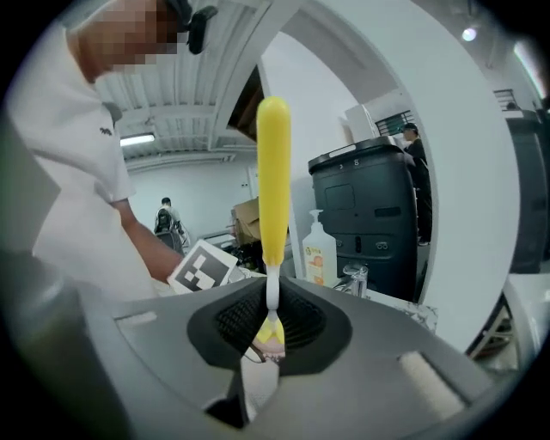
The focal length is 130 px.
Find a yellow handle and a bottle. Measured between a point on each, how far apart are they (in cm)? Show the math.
Yellow handle: pixel (273, 165), depth ≈ 7.2 cm
Bottle: pixel (320, 245), depth ≈ 37.1 cm
Gap across the image ≈ 17.8 cm
Depth gap = 37.1 - 7.2 = 29.9 cm
Straight-line distance = √(gap across the image² + depth gap²) = √(17.8² + 29.9²) = 34.8 cm
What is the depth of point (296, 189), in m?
0.943
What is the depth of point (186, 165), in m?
2.954
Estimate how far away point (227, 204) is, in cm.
343.2
